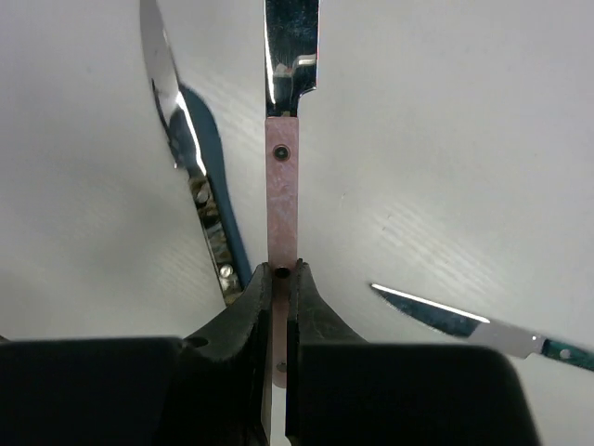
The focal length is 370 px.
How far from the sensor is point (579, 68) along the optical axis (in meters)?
0.230

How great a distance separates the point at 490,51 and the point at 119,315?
0.925 ft

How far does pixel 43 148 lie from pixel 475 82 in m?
0.267

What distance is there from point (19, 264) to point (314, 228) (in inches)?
7.04

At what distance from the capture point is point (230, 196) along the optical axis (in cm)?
22.3

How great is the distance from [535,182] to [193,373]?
25.6 cm

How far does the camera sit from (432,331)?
232mm

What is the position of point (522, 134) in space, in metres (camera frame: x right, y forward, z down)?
(0.142, 0.230, -0.058)

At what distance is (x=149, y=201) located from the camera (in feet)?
0.724

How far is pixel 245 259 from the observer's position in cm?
22.4

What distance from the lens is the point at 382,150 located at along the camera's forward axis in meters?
0.226

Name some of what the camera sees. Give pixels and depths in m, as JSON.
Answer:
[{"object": "copper-handled knife", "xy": [281, 185], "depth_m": 0.130}, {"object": "teal-handled knife", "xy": [483, 331], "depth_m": 0.233}, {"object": "dark blue knife", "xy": [213, 232], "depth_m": 0.222}]

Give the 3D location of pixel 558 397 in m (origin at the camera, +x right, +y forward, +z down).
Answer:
(0.170, 0.238, 0.112)

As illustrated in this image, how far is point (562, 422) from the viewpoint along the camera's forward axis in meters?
0.239

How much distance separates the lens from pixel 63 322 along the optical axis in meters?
0.221
